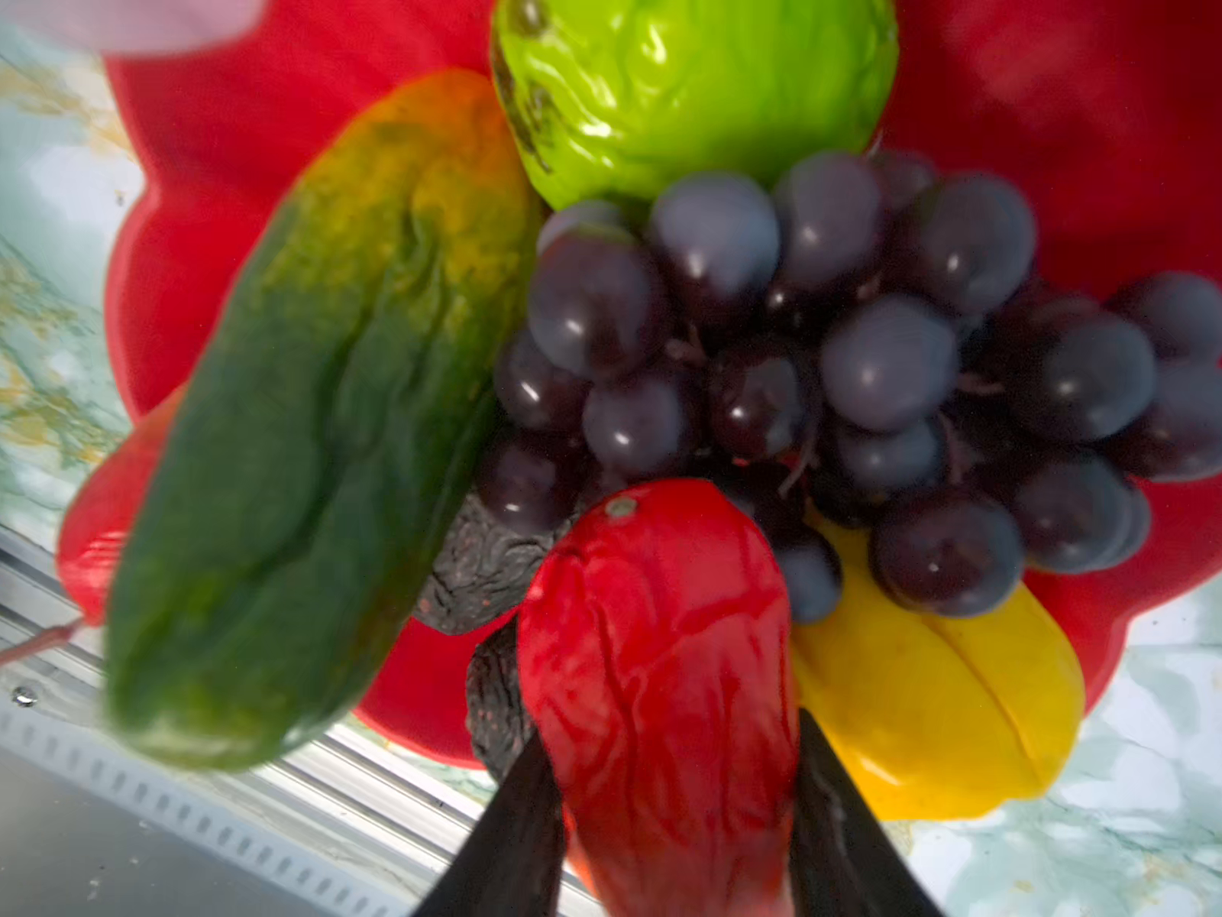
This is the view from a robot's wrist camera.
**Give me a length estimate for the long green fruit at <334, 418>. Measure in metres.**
Measured end to end, the long green fruit at <334, 418> is approximately 0.121 m.

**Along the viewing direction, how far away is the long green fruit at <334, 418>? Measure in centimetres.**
The long green fruit at <334, 418> sits 7.2 cm from the camera.

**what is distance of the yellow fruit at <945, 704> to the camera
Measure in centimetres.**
The camera is separated from the yellow fruit at <945, 704> by 9.6 cm.

